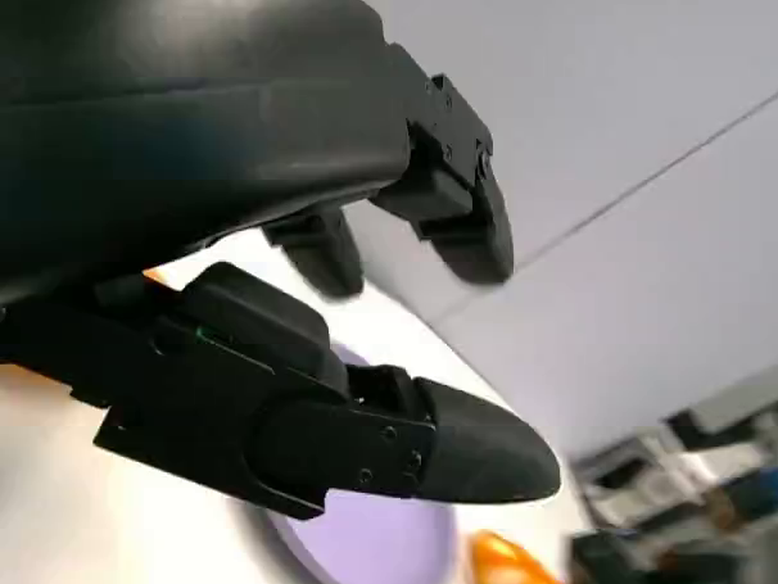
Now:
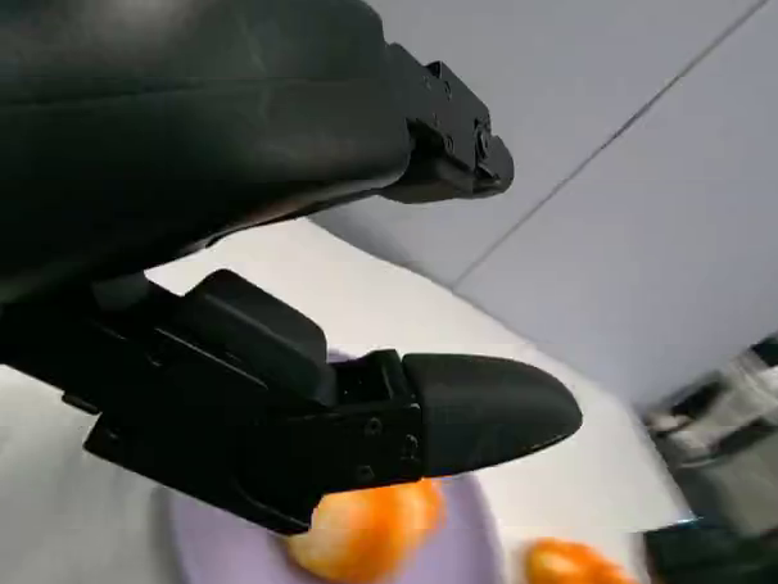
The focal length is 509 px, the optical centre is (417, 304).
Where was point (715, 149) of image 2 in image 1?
[654, 255]
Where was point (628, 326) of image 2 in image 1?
[567, 384]
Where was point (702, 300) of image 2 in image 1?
[628, 373]
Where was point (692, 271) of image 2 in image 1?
[624, 347]
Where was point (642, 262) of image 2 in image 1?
[587, 332]
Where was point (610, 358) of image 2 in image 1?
[548, 409]
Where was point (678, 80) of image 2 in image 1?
[635, 199]
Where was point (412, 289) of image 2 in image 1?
[400, 320]
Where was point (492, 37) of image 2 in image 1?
[504, 138]
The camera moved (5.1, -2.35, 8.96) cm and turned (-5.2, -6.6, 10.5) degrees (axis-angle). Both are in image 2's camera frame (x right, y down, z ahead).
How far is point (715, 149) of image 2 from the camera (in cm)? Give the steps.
Match in image 1: (654, 255)
Lens distortion: small
Without the rotation = (654, 255) rotated by (5.2, 6.6, -10.5) degrees = (716, 152)
Parallax in y = 152 − 149 = 3 px, too small to triangulate
Estimated depth ≈ 44.0 cm
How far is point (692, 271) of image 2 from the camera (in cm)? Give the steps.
Match in image 1: (624, 347)
Lens distortion: small
Without the rotation = (624, 347) rotated by (5.2, 6.6, -10.5) degrees = (696, 256)
Parallax in y = 256 − 271 = -15 px
Pixels from centre = 256 − 304 = -48 px
Depth = (focal length × move down − pixels from centre × move ahead) ÷ parallax = (509 × (-2.35) − (-48) × 8.96) ÷ (-15) = (-1196.15 − (-430.08)) ÷ (-15) = -766.07 ÷ (-15) = 51.1 cm
